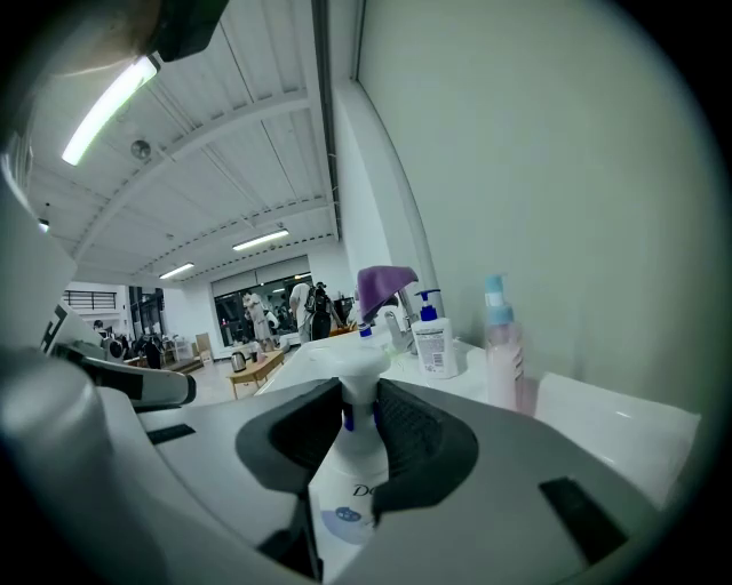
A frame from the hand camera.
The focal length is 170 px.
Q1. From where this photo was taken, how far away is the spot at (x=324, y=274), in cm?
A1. That's 378.8cm.

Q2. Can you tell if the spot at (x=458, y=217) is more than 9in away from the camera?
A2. yes

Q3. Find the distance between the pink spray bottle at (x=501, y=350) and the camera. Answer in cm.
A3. Around 14.7cm.

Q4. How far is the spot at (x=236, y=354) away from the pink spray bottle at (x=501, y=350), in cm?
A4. Straight line: 235.9cm.

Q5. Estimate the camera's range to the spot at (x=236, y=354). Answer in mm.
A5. Estimated at 1709mm.

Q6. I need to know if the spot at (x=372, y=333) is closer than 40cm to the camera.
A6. no

